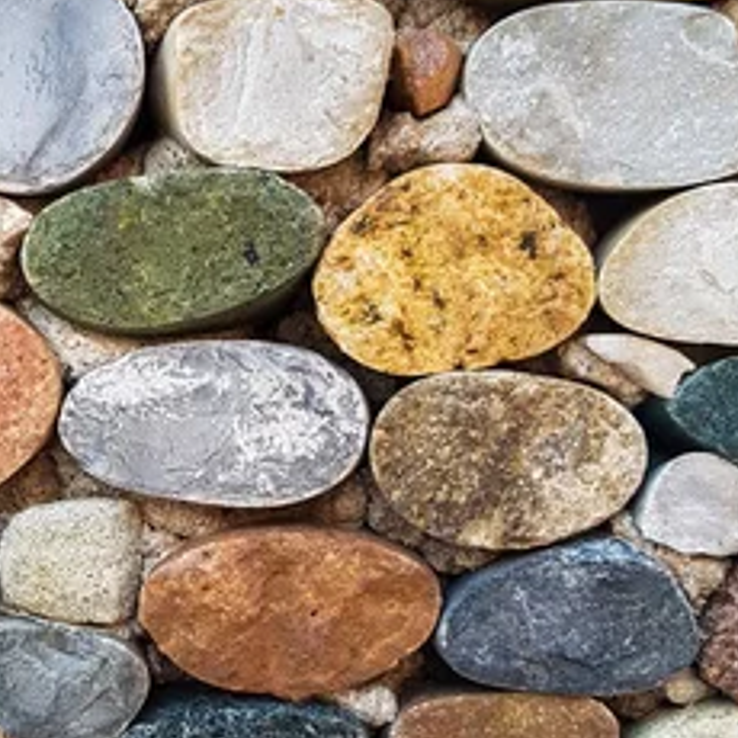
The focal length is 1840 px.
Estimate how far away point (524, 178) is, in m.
0.999
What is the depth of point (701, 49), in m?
0.975
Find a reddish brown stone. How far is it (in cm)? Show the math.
Pixel: (290, 611)
Edges: (142, 614), (437, 608)
Size in pixels = √((437 − 142)² + (614 − 608)²) = 295 px
Actual size ≈ 16.0 cm
Depth = focal length × actual size ÷ size in pixels = 1840 × 16.0 ÷ 295 = 99.8 cm
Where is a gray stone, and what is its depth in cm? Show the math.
Pixel: (219, 421)
Edges: (62, 418), (367, 425)
Size in pixels = √((367 − 62)² + (425 − 418)²) = 305 px
Actual size ≈ 16.3 cm
Depth = focal length × actual size ÷ size in pixels = 1840 × 16.3 ÷ 305 = 98.3 cm
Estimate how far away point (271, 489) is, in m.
0.986
